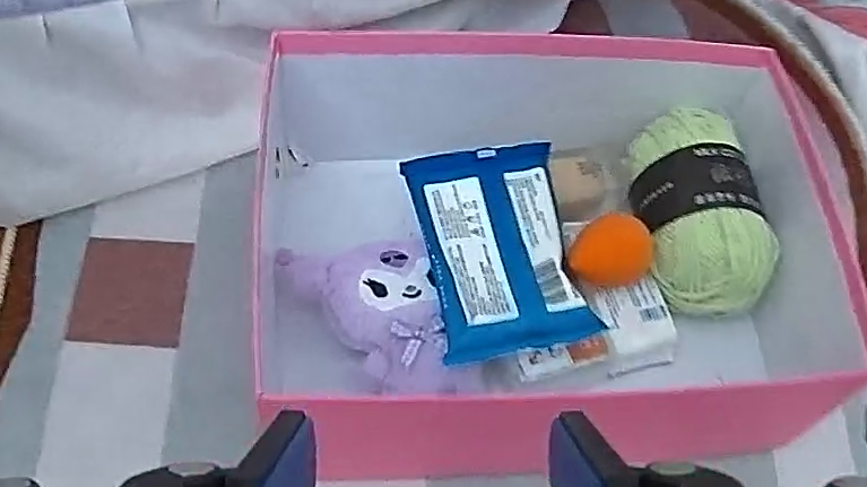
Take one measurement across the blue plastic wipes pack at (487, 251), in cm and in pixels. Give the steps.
Actual size: about 6.9 cm
Edges: (430, 265), (560, 235)
Size in the image = sqrt((560 - 430)^2 + (265 - 235)^2) = 133 px
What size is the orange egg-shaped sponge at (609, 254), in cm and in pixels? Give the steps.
Actual size: about 3.9 cm
Edges: (609, 214), (609, 286)
Size in the image = 286 - 214 = 72 px
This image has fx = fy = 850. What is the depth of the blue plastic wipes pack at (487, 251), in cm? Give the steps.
Depth = focal length * actual size / size in the image = 850 * 6.9 / 133 = 44.1 cm
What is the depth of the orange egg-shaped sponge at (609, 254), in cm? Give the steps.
Depth = focal length * actual size / size in the image = 850 * 3.9 / 72 = 46.0 cm
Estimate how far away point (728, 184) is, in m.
0.440
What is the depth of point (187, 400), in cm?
42.8
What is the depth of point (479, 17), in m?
0.518
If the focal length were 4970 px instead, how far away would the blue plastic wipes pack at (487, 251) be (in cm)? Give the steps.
Depth = focal length * actual size / size in the image = 4970 * 6.9 / 133 = 257.8 cm
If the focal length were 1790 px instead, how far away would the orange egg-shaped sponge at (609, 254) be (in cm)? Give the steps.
Depth = focal length * actual size / size in the image = 1790 * 3.9 / 72 = 97.0 cm
